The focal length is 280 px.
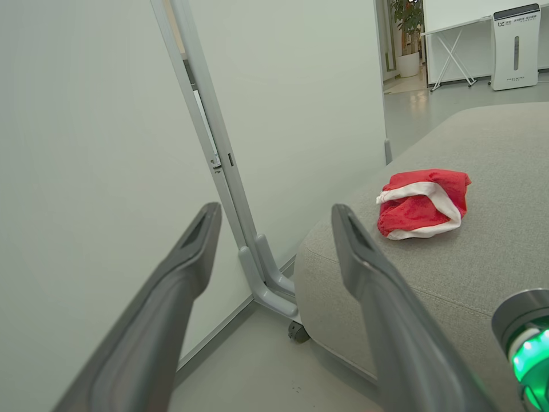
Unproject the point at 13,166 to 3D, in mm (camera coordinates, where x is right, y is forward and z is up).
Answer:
(-422, 428, 63)

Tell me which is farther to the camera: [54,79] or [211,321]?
[211,321]

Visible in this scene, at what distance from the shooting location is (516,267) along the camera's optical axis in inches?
14.55

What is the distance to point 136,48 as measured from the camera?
0.540m

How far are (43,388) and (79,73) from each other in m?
0.577

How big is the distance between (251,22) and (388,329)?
847 millimetres

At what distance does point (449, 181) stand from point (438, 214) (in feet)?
0.179

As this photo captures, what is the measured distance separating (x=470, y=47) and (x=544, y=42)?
0.656 m

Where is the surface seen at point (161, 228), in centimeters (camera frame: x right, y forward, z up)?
(-25.3, 62.6, -4.9)

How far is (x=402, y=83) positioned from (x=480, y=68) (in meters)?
1.203

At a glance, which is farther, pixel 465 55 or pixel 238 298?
pixel 465 55

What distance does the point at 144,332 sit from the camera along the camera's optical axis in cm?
6.0

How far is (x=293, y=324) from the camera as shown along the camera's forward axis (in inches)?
29.95

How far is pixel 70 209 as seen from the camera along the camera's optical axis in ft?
1.620

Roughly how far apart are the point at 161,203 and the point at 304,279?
0.351 m

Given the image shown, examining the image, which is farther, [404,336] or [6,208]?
[6,208]

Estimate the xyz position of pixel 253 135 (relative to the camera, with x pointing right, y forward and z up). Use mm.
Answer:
(-58, 785, 198)

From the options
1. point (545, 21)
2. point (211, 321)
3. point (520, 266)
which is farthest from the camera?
point (545, 21)

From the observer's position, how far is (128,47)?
0.529 metres

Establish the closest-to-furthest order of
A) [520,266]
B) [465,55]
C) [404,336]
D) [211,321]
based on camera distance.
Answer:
[404,336] < [520,266] < [211,321] < [465,55]

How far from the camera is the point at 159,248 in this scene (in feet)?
2.053

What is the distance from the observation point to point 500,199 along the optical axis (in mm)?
491

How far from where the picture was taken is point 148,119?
22.69 inches
